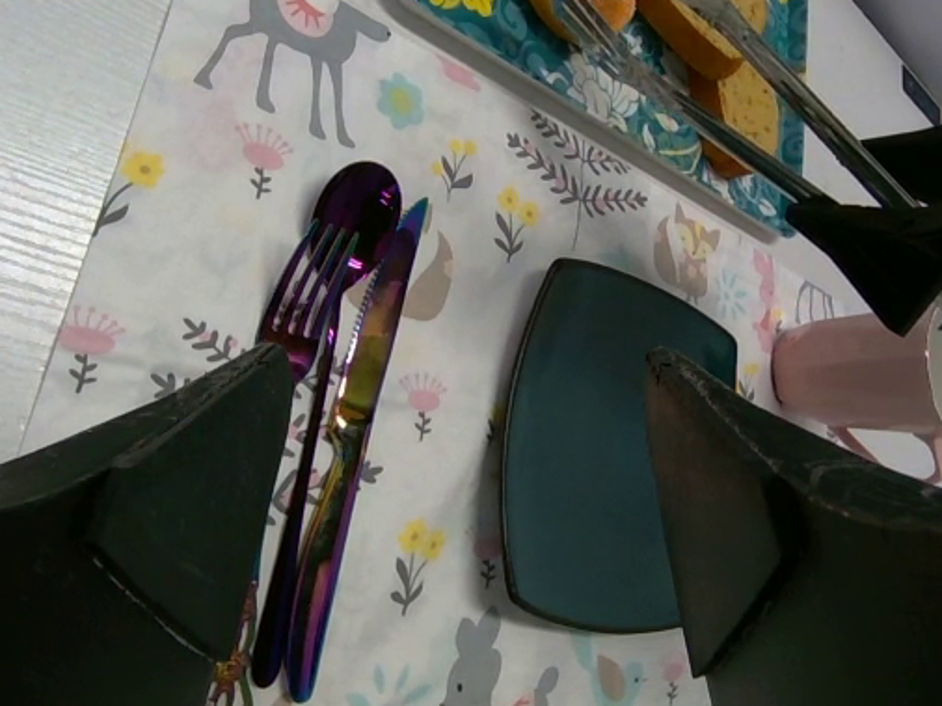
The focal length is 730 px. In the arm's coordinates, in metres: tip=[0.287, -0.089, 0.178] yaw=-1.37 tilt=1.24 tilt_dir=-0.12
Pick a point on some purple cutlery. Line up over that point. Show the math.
Purple cutlery: pixel (352, 388)
Going straight down, the gripper lands at: (183, 400)
Offset right in the picture ≈ 0.069 m
Offset up in the picture ≈ 0.007 m
Picture right, in the arm's axes = (cos(yaw), sin(yaw)) = (cos(-1.37), sin(-1.37)) = (0.199, -0.980)
Picture up, in the arm's axes = (-sin(yaw), cos(yaw)) = (0.980, 0.199)
Move = offset right × picture right + offset up × picture up = 0.069 × (0.199, -0.980) + 0.007 × (0.980, 0.199) = (0.021, -0.066) m
Target = tip + move = (0.287, -0.089) + (0.021, -0.066) = (0.308, -0.155) m
Distance to move = √(0.021² + (-0.066)²) = 0.069 m
Lined up before the move (within 0.02 m)? 0.069 ≥ 0.02, so no
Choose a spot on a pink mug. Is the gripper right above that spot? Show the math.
Pink mug: pixel (859, 375)
Going straight down, the gripper lands at: (183, 400)
Offset right in the picture ≈ 0.399 m
Offset up in the picture ≈ 0.030 m
Picture right, in the arm's axes = (cos(yaw), sin(yaw)) = (cos(-1.37), sin(-1.37)) = (0.199, -0.980)
Picture up, in the arm's axes = (-sin(yaw), cos(yaw)) = (0.980, 0.199)
Move = offset right × picture right + offset up × picture up = 0.399 × (0.199, -0.980) + 0.030 × (0.980, 0.199) = (0.109, -0.385) m
Target = tip + move = (0.287, -0.089) + (0.109, -0.385) = (0.396, -0.474) m
Distance to move = √(0.109² + (-0.385)²) = 0.400 m
Lined up (within 0.02 m)? 0.400 ≥ 0.02, so no
